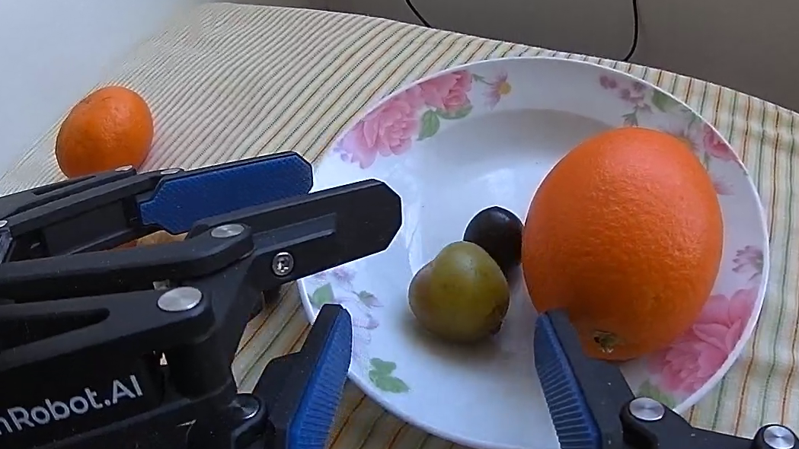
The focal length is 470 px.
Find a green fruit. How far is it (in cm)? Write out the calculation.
Location: (458, 294)
Edges: (426, 329), (497, 265)
Size in pixels = sqrt((497 - 426)**2 + (329 - 265)**2) = 96 px
Actual size ~ 3.2 cm
Depth = focal length * actual size / size in pixels = 470 * 3.2 / 96 = 15.7 cm
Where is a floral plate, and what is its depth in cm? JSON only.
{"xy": [467, 139], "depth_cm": 21.5}
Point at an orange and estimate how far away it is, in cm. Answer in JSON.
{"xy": [624, 225], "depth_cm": 11.4}
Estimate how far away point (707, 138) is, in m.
0.17
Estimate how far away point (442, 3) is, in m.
0.52
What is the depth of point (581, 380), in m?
0.09
